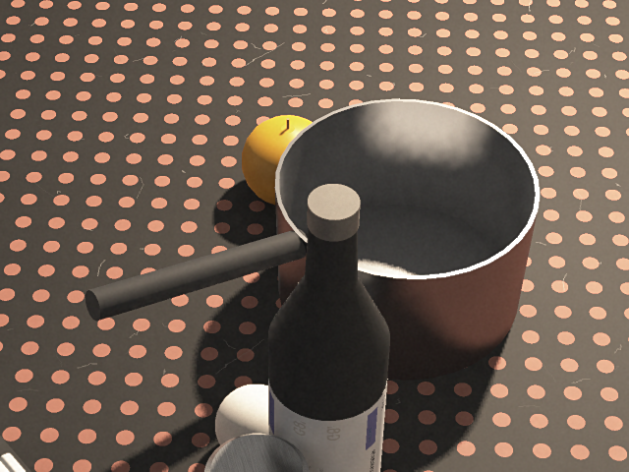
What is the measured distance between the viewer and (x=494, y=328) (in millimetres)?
1161

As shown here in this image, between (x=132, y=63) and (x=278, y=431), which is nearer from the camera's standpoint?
(x=278, y=431)

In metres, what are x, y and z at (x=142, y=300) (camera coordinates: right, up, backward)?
(-0.117, -0.044, -1.036)

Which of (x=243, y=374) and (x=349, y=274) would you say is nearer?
(x=349, y=274)

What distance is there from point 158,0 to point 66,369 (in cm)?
47.8

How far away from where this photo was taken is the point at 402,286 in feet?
3.553

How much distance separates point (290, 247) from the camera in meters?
1.099

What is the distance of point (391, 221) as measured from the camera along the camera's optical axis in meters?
1.277

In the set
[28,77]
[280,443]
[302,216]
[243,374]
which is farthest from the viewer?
[28,77]

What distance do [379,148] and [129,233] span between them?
221mm

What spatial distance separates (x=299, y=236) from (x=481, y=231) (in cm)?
22.2

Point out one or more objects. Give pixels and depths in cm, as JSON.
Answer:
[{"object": "bottle", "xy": [330, 348], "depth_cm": 90.6}]

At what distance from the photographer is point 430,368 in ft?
3.781

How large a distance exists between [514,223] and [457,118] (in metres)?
0.096

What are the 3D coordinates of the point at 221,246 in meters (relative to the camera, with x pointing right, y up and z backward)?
(-0.077, -0.009, -1.259)

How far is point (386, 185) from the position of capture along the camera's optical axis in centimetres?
127.7

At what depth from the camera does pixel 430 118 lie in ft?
4.016

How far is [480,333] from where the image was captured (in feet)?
3.766
